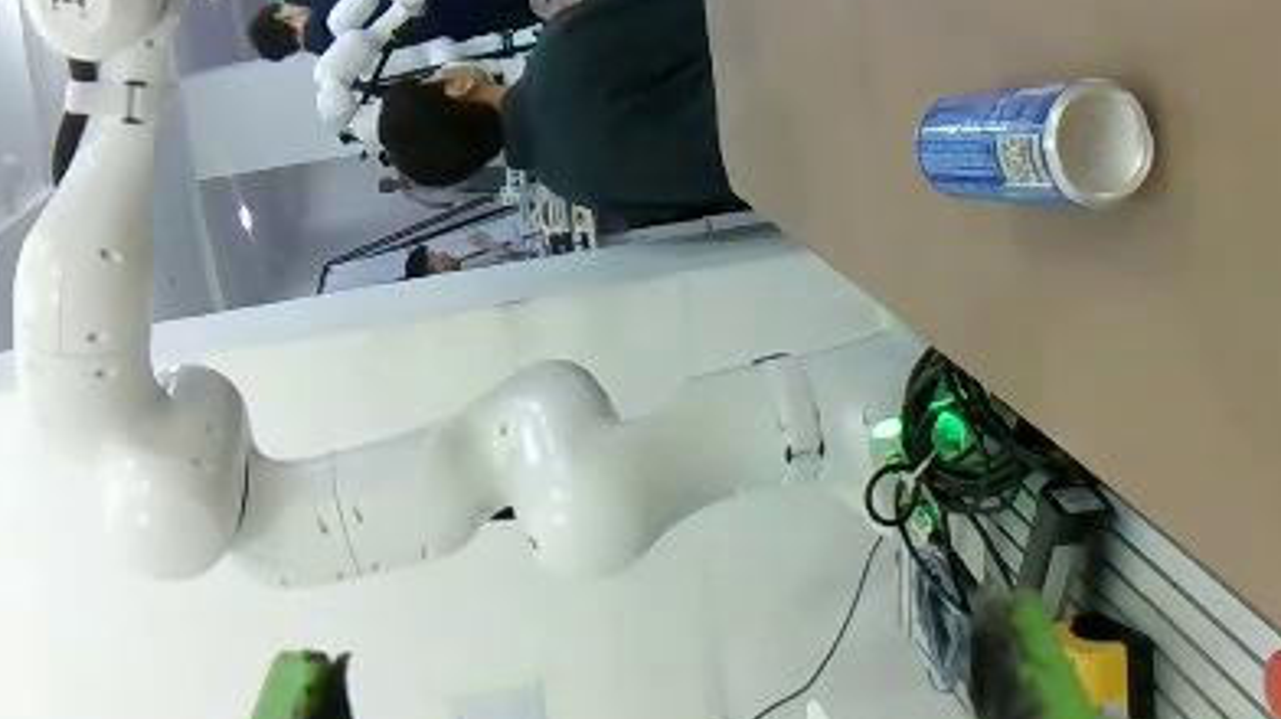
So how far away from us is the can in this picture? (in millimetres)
~465 millimeters
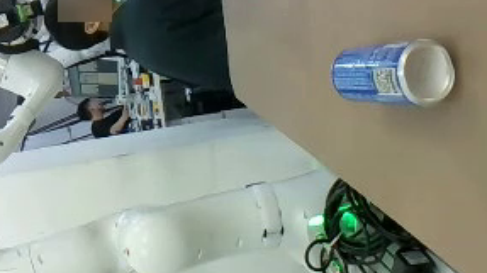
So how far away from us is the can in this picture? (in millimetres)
~463 millimeters
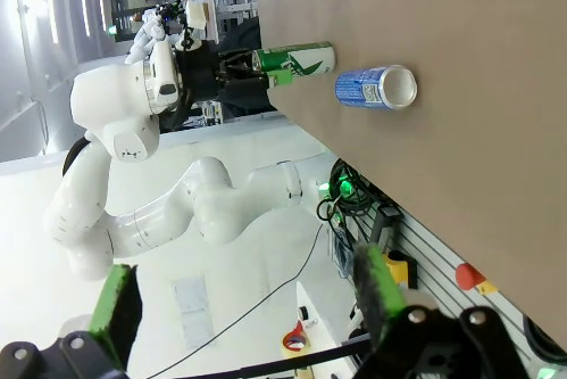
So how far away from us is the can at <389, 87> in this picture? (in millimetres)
~464 millimeters
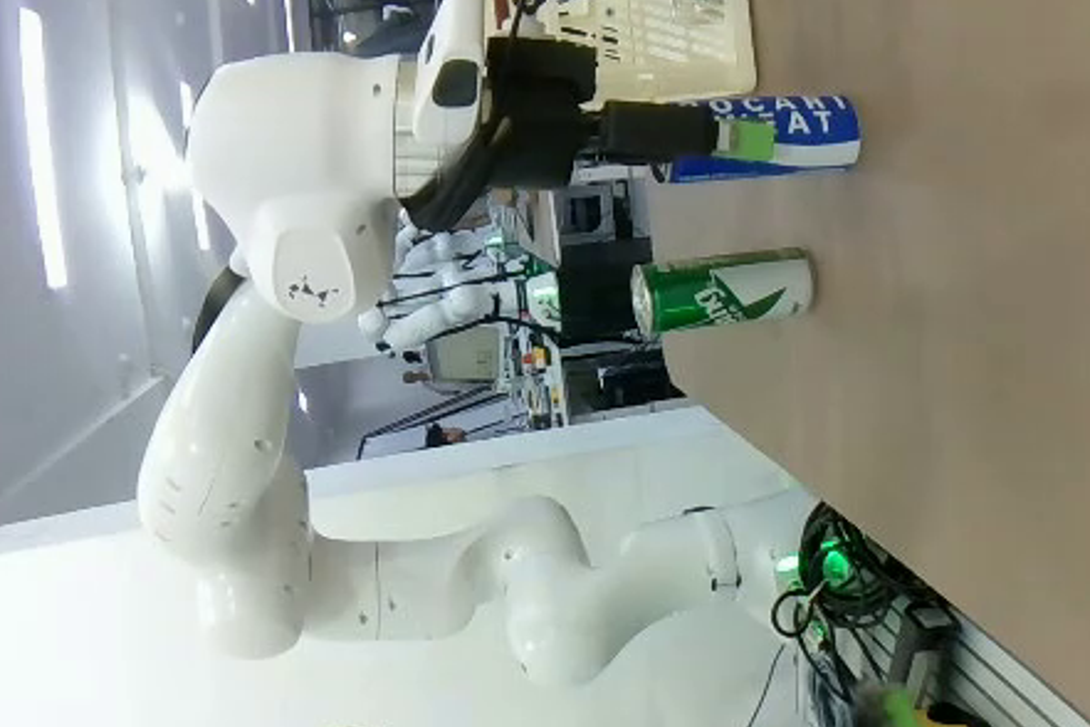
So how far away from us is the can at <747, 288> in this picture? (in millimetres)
~642 millimeters
